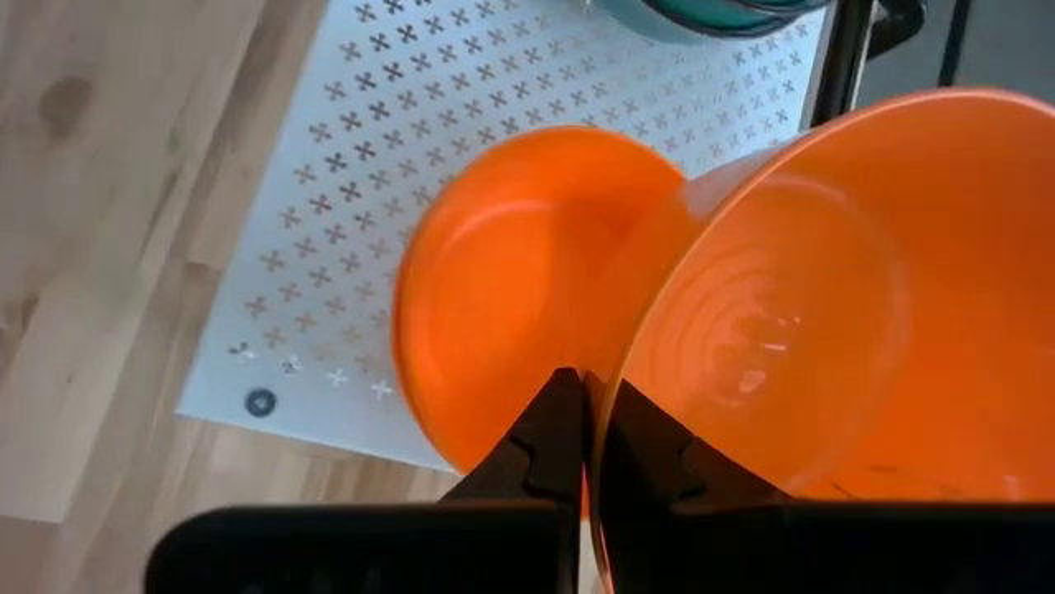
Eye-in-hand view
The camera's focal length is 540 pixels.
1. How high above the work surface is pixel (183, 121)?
0.0 centimetres
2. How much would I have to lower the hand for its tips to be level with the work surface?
23.9 centimetres
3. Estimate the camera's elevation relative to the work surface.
33.7 centimetres
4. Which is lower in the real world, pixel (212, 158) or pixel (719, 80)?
pixel (212, 158)
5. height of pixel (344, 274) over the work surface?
13.7 centimetres
